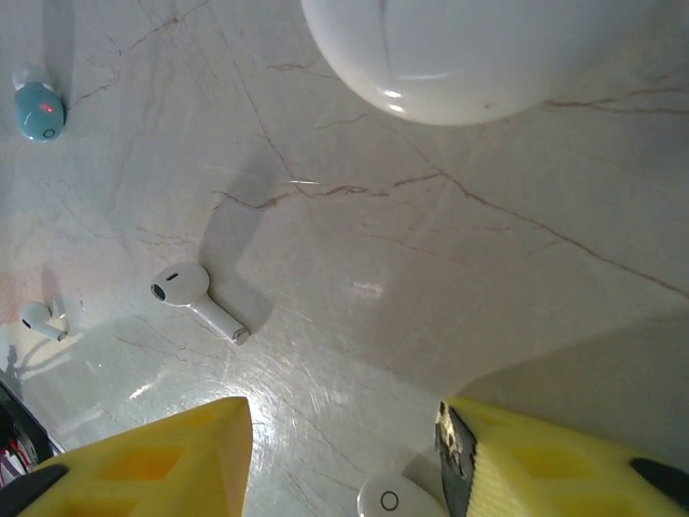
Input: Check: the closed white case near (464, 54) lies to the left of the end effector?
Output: no
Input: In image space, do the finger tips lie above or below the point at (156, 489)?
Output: above
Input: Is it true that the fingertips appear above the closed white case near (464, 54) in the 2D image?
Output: no
